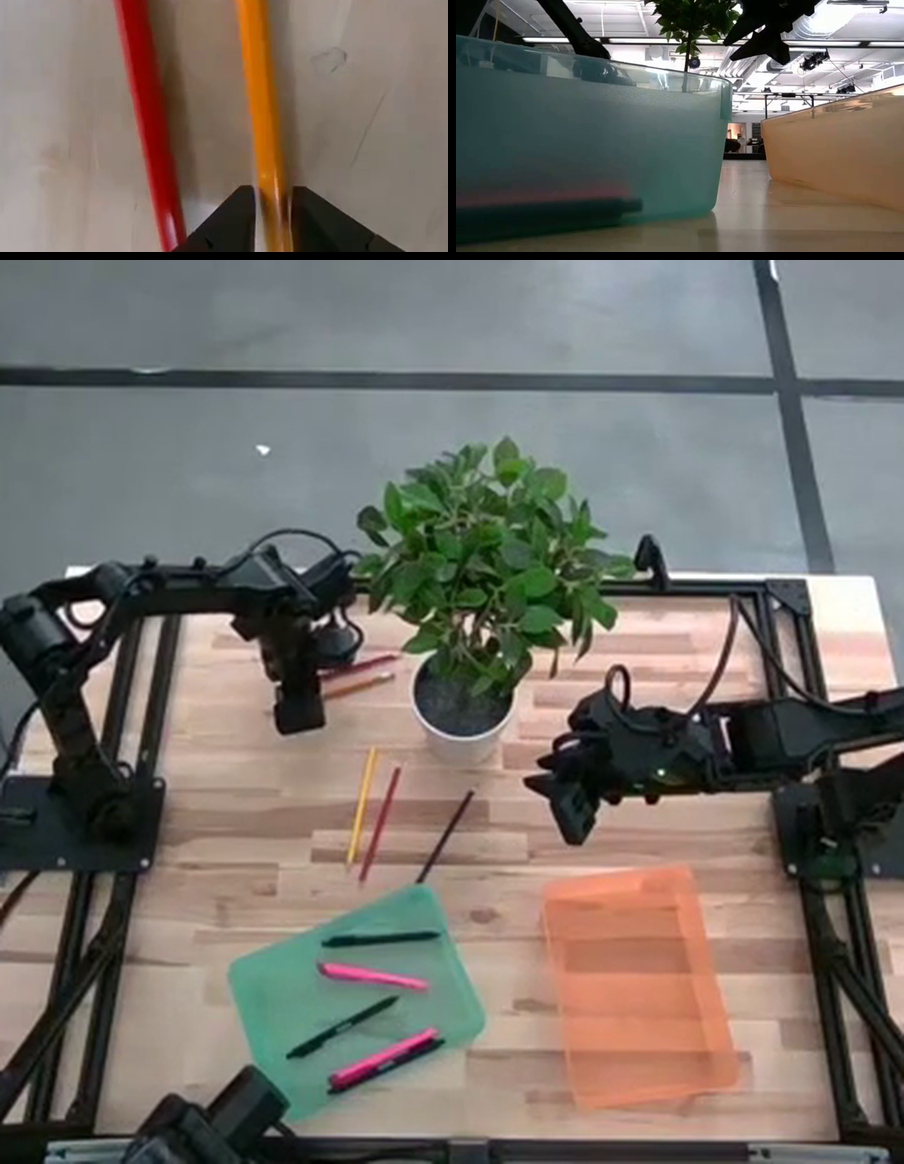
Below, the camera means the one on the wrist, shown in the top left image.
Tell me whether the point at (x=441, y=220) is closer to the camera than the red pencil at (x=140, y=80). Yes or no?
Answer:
no
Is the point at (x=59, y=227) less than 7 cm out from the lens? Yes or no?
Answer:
no
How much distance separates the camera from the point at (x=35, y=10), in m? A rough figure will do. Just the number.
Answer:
0.09
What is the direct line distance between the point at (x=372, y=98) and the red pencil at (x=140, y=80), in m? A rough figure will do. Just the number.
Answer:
0.06
